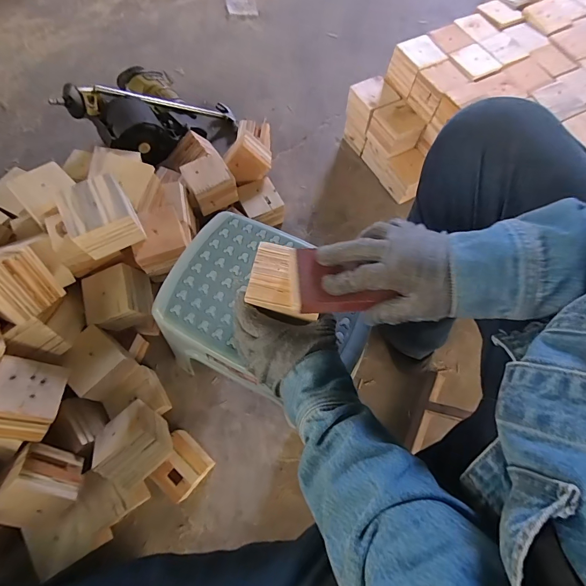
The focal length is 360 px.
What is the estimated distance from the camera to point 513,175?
0.43m

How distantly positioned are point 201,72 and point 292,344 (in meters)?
1.11

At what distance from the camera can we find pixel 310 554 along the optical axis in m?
0.38

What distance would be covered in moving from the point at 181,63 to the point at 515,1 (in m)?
0.97

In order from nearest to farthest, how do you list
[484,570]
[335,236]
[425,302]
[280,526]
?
[484,570]
[425,302]
[280,526]
[335,236]

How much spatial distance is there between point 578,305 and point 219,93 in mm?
1168

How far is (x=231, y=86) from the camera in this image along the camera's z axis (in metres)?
1.14

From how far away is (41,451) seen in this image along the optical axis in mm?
613

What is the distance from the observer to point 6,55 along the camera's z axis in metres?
1.19

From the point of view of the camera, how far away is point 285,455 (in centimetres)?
75.1

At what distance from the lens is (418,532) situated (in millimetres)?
271

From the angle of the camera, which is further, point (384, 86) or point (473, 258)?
point (384, 86)

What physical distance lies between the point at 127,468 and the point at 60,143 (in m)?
0.90

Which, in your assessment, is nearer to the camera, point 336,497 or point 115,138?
point 336,497

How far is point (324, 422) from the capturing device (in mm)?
363

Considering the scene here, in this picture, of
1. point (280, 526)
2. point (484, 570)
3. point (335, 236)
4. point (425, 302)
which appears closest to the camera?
point (484, 570)

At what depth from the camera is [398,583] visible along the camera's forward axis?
0.25 m

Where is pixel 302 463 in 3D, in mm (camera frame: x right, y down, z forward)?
(10, 173, 368)

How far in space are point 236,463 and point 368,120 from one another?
34.31 inches

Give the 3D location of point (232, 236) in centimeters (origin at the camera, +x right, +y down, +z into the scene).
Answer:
(-9.6, -9.0, 57.4)

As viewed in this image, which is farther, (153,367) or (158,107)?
(158,107)

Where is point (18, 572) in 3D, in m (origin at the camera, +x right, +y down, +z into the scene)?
(-0.541, 0.552, 0.714)

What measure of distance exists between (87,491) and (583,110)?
127.3cm
